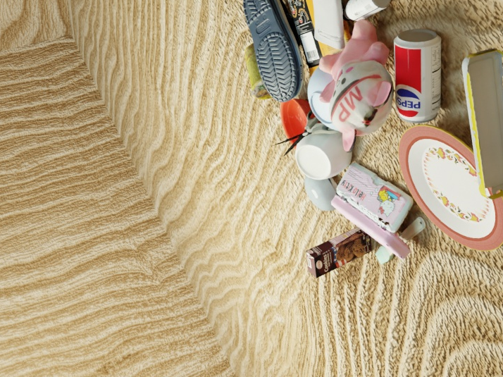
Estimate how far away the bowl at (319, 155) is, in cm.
131.4
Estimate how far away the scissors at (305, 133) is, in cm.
128.9
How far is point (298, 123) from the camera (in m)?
1.387
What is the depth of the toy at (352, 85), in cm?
104.8
